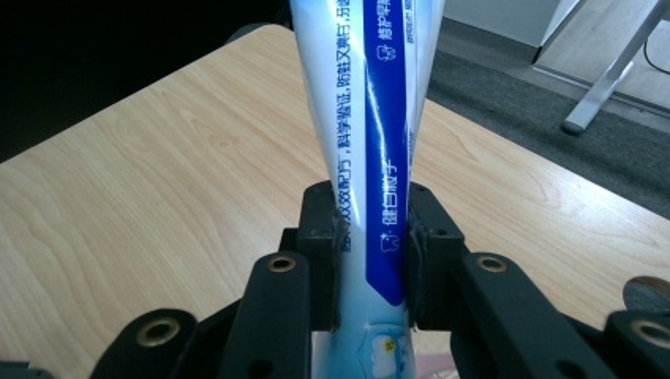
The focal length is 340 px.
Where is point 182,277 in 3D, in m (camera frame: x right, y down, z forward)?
(-0.126, 0.073, 0.284)

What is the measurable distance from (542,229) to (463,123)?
0.450 feet

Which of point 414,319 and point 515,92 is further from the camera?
point 515,92

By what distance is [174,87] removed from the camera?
1.436 feet

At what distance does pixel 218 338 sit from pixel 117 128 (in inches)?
16.45

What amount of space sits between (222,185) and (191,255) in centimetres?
7.5

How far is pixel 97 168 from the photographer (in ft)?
1.190

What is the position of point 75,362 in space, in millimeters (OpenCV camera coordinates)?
(-190, 127, 249)

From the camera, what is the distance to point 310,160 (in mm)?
352

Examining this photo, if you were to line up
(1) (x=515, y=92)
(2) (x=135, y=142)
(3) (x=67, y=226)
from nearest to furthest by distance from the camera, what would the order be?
(3) (x=67, y=226) < (2) (x=135, y=142) < (1) (x=515, y=92)

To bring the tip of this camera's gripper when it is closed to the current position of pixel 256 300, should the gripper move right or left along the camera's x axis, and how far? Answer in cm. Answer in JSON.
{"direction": "left", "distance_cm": 2.2}

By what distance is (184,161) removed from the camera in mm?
361

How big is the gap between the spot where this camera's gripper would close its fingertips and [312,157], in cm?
24.7

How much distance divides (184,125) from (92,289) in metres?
0.195

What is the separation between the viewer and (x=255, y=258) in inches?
11.44

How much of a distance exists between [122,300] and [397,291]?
0.900 ft

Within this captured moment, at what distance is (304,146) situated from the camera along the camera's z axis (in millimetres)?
364

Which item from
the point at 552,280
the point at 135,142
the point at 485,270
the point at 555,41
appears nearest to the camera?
the point at 485,270

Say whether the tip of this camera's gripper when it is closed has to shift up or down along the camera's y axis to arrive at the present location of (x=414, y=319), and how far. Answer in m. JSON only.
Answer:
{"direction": "down", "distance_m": 0.024}

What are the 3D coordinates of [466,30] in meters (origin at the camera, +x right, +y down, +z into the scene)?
(0.567, -0.677, 1.460)

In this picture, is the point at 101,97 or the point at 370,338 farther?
the point at 101,97

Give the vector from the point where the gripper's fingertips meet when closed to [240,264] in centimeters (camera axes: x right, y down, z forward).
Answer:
(-8.7, 5.7, 17.6)

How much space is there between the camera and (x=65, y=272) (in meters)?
0.292

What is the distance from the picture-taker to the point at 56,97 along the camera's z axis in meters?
0.469

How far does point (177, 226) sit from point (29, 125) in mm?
325

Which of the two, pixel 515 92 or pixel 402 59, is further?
pixel 515 92

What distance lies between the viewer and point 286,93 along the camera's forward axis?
0.418m
